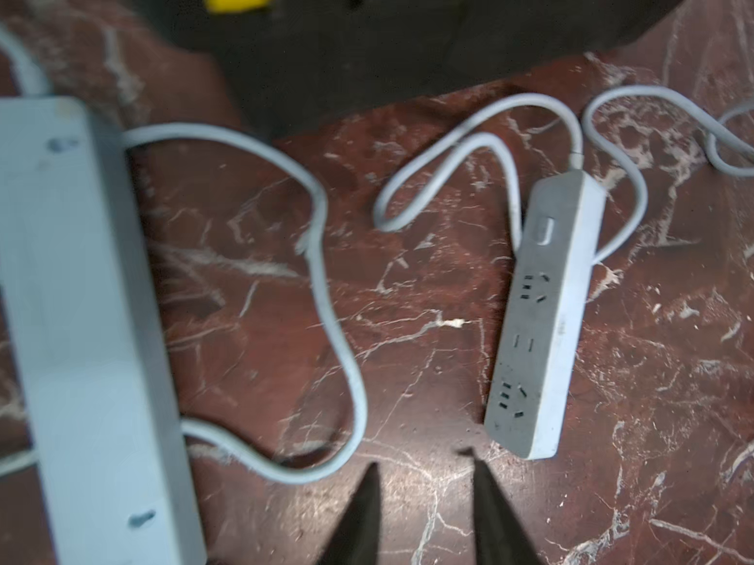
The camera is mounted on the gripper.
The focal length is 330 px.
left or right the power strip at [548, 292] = right
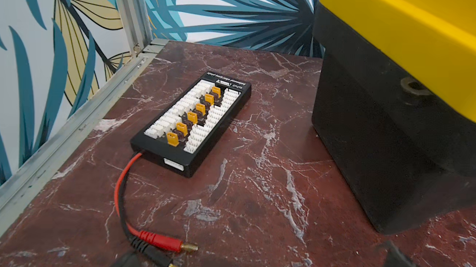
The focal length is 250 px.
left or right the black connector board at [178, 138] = left
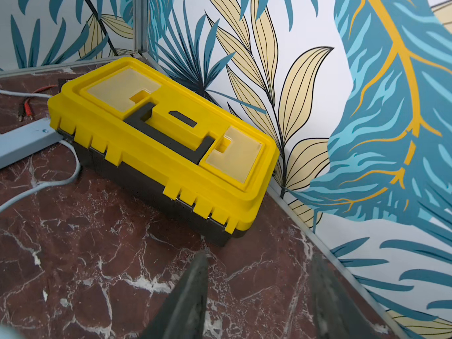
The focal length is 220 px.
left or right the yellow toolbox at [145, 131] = left
